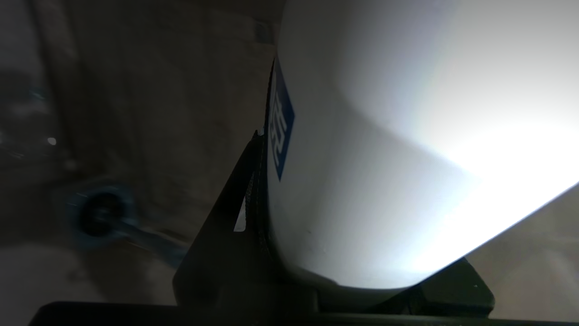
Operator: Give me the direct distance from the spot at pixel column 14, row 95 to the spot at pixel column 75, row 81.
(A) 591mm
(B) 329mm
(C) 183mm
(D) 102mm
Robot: (D)
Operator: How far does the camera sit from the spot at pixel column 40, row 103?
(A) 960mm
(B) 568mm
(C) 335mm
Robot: (B)
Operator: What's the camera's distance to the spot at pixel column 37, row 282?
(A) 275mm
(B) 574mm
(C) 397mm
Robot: (B)
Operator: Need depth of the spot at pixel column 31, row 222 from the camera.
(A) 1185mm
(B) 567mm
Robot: (B)
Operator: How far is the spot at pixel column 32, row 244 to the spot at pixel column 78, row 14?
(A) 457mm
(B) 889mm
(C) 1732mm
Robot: (A)
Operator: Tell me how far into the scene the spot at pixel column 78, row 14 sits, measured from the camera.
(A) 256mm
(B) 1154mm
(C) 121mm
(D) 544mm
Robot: (D)
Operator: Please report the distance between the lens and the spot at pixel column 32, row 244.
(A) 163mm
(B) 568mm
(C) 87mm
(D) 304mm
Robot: (B)
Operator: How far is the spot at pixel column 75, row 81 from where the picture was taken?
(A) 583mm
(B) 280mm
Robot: (A)
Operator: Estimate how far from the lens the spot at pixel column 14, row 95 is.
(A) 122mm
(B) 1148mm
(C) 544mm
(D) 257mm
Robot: (C)
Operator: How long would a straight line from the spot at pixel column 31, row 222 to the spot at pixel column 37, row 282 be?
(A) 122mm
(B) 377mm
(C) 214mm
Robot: (A)
